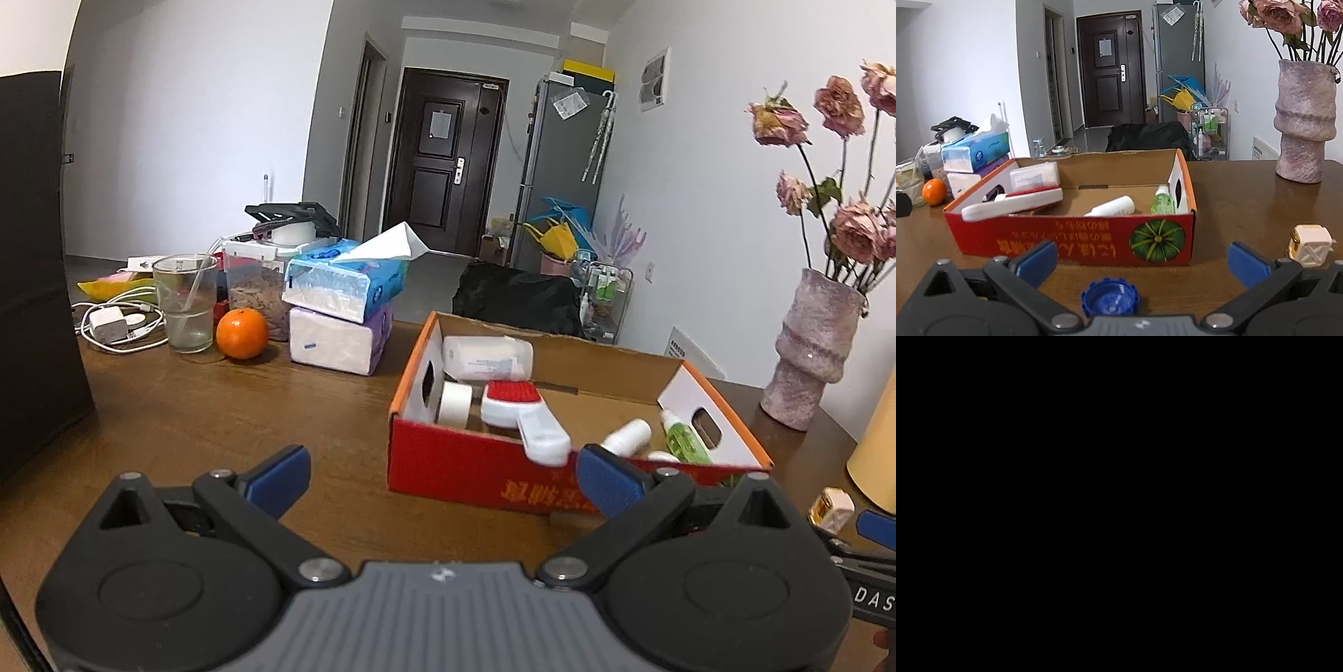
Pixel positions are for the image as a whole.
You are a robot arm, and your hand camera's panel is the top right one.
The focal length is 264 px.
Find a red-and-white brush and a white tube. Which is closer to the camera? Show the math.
Red-and-white brush: pixel (1015, 204), depth ≈ 29.8 cm
White tube: pixel (1112, 206), depth ≈ 37.0 cm
Depths: 29.8 < 37.0
Closer: red-and-white brush
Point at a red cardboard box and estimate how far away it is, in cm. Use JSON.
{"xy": [1079, 241], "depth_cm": 27.8}
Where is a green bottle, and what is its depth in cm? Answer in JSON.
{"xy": [1163, 200], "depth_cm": 36.8}
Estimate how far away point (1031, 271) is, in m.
0.098
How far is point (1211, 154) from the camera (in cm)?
205.5
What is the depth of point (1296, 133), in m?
0.428
